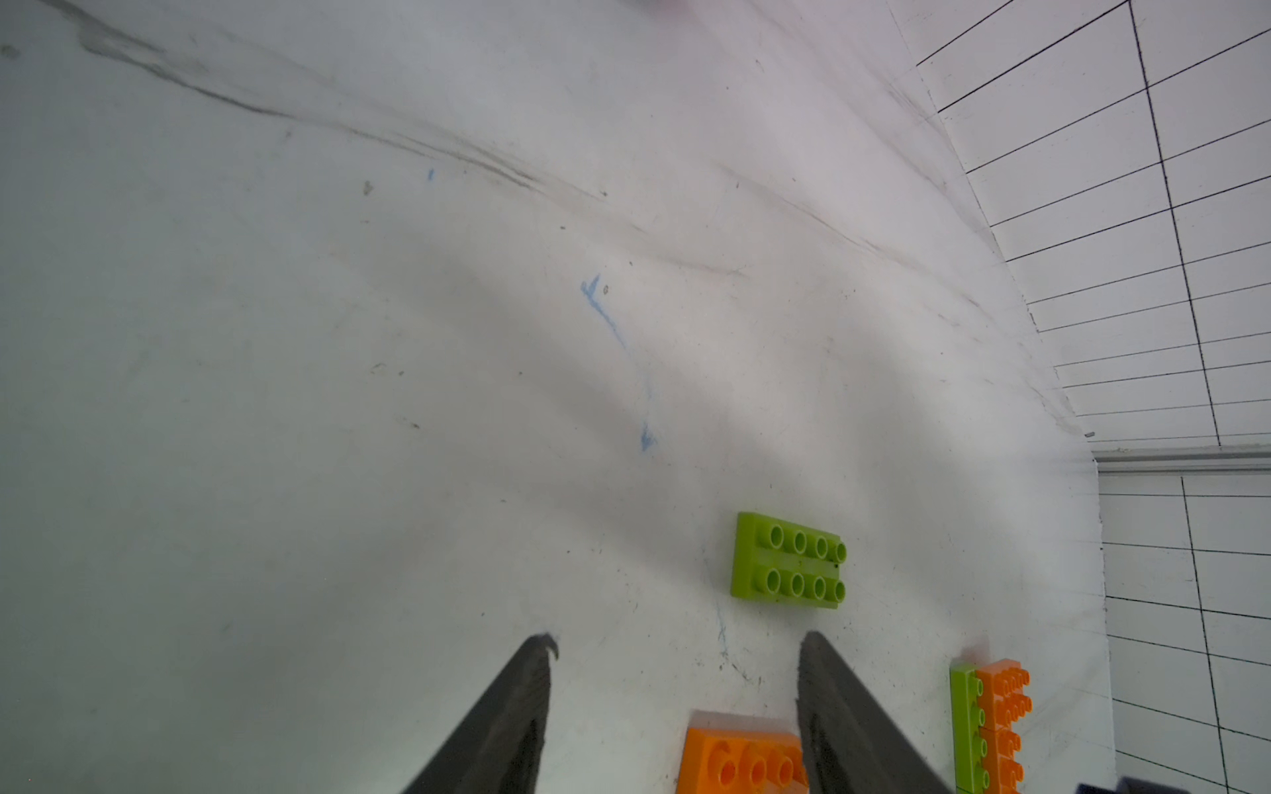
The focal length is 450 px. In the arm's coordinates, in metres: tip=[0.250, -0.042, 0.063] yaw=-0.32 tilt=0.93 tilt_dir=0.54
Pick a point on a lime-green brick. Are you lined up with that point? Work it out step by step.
Lime-green brick: pixel (788, 555)
Spot straight below the gripper: (542, 605)
Gap right in the picture ~ 0.108 m
Gap up in the picture ~ 0.004 m
Picture right, in the arm's axes = (cos(yaw), sin(yaw)) = (cos(-0.32), sin(-0.32)) = (0.949, -0.315)
Picture up, in the arm's axes = (-sin(yaw), cos(yaw)) = (0.315, 0.949)
Move = gap right * picture right + gap up * picture up = 0.108 * (0.949, -0.315) + 0.004 * (0.315, 0.949) = (0.104, -0.030) m
Goal = tip + move = (0.250, -0.042) + (0.104, -0.030) = (0.354, -0.072) m
Length of the move = sqrt(0.104**2 + (-0.030)**2) = 0.108 m
Lined up (within 0.02 m)? 0.108 >= 0.02, so no
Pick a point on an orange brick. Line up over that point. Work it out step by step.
Orange brick: pixel (730, 762)
Spot straight below the gripper: (542, 605)
Gap right in the picture ~ 0.068 m
Gap up in the picture ~ -0.058 m
Picture right, in the arm's axes = (cos(yaw), sin(yaw)) = (cos(-0.32), sin(-0.32)) = (0.949, -0.315)
Picture up, in the arm's axes = (-sin(yaw), cos(yaw)) = (0.315, 0.949)
Move = gap right * picture right + gap up * picture up = 0.068 * (0.949, -0.315) + (-0.058) * (0.315, 0.949) = (0.046, -0.076) m
Goal = tip + move = (0.250, -0.042) + (0.046, -0.076) = (0.296, -0.118) m
Length of the move = sqrt(0.046**2 + (-0.076)**2) = 0.089 m
Lined up already (within 0.02 m)? 0.089 >= 0.02, so no
